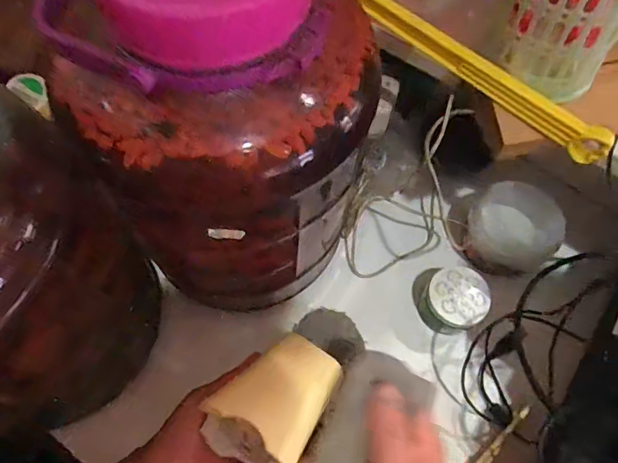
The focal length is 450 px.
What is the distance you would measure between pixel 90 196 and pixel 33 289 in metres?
0.096

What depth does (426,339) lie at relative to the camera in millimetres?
499

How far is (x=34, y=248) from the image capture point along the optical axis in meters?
0.397

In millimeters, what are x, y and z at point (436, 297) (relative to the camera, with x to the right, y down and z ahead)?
(131, 68, 466)

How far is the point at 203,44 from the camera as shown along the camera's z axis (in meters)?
0.230

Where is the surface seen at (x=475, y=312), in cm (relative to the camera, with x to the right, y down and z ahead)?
(16.8, 8.2, 46.0)

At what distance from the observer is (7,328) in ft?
1.302

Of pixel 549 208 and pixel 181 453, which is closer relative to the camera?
pixel 181 453

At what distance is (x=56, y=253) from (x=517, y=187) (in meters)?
0.470

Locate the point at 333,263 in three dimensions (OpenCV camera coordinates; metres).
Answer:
(0.029, 0.038, 0.540)

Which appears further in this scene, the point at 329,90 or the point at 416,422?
the point at 416,422

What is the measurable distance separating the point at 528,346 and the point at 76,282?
45.9cm

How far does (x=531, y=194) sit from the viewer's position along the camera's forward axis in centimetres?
49.5

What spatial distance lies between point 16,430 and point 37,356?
0.069 m

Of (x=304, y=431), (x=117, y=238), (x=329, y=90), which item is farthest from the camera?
(x=117, y=238)

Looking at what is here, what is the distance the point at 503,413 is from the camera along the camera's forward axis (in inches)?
18.09

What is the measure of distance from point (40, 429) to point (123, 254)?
181mm

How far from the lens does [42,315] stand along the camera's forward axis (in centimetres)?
41.8

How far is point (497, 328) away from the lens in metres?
0.496

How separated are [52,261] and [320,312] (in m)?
0.266

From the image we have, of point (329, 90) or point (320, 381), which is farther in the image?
point (320, 381)

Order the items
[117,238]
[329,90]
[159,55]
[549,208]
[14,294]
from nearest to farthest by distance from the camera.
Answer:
[159,55], [329,90], [14,294], [117,238], [549,208]

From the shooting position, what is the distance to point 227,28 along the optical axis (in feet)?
0.746
